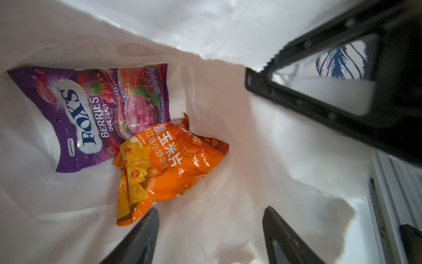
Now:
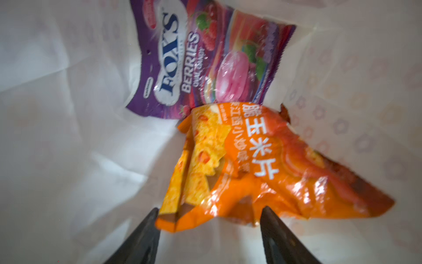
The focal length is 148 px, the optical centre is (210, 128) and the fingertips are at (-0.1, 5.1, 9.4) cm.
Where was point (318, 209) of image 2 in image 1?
[206, 165]
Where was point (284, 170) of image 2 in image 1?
[184, 155]
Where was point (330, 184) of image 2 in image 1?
[205, 151]
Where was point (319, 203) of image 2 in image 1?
[205, 163]
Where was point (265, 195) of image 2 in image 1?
[183, 174]
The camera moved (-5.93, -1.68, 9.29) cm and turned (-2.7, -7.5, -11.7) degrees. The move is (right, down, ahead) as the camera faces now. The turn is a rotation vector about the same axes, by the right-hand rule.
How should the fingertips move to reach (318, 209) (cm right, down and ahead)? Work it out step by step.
Same point in image 1: (206, 165)
Lens distortion: small
Without the rotation = (206, 165) rotated by (2.7, 7.5, 11.7) degrees = (219, 158)
Parallax in x = 219 - 318 = -99 px
Pixels from centre = 219 - 210 = 9 px
Depth = (focal length · move right - pixels from centre · move ahead) / parallax = (148 · (-5.93) - 9 · 9.29) / (-99) = (-877.64 - 83.61) / (-99) = -961.25 / (-99) = 9.7 cm
Right of the camera ≈ 7.1 cm
Down from the camera ≈ 5.0 cm
From the fingertips = (right, down, depth) - fingertips = (7.1, 5.0, 9.7) - (-0.1, 5.1, 9.4) = (7.2, -0.1, 0.3) cm
Would closing now pinch that exact spot? no
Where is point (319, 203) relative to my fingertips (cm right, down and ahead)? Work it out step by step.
Same point in image 1: (205, 163)
Lens distortion: small
Without the rotation = (205, 163) rotated by (2.7, 7.5, 11.7) degrees = (218, 156)
Parallax in x = 218 - 319 = -101 px
Pixels from centre = 218 - 210 = 8 px
Depth = (focal length · move right - pixels from centre · move ahead) / parallax = (148 · (-5.93) - 8 · 9.29) / (-101) = (-877.64 - 74.32) / (-101) = -951.96 / (-101) = 9.4 cm
Right of the camera ≈ 7.0 cm
Down from the camera ≈ 4.5 cm
From the fingertips = (right, down, depth) - fingertips = (7.0, 4.5, 9.4) - (-0.1, 5.1, 9.4) = (7.1, -0.6, 0.0) cm
Would closing now pinch that exact spot? no
